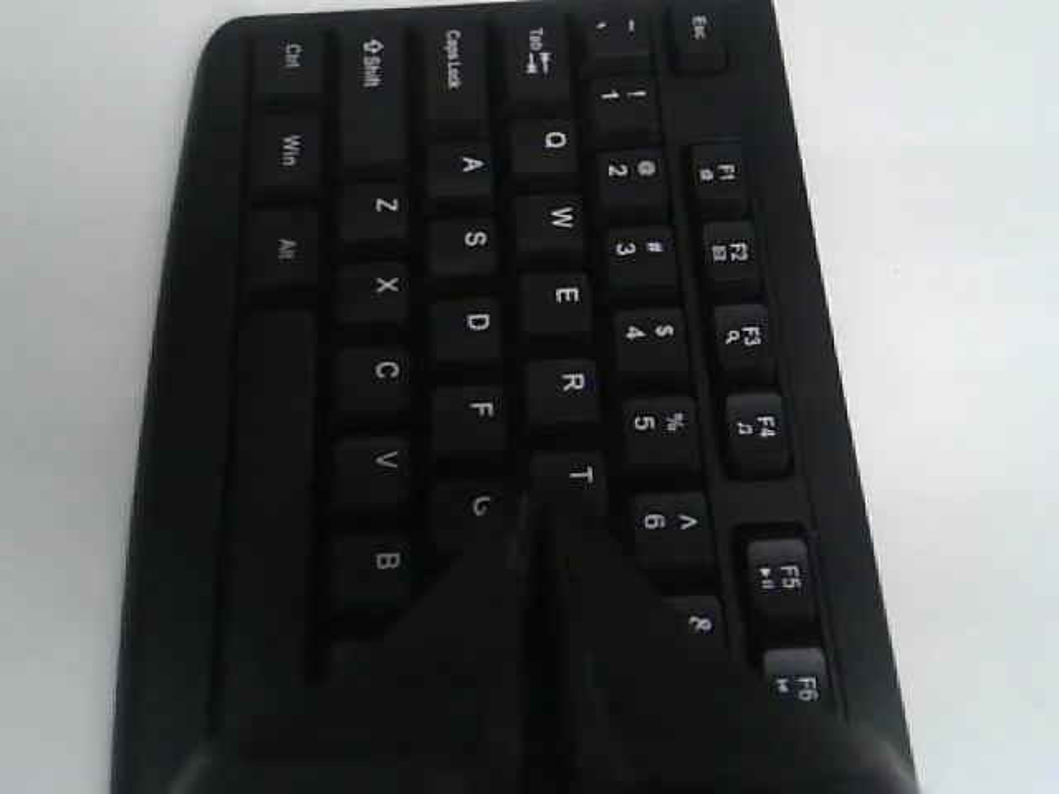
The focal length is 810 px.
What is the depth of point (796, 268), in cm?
17.2
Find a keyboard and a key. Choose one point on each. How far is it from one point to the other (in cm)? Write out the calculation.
Keyboard: at (490, 248), depth ~ 17.2 cm
Key: at (373, 91), depth ~ 18.5 cm
Offset across the image ~ 4.6 cm
Depth offset = 18.5 - 17.2 = 1.3 cm
Distance = sqrt(offset across the image**2 + depth offset**2) = sqrt(4.6**2 + 1.3**2) = 4.8 cm
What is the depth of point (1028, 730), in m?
0.163
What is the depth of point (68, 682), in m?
0.164
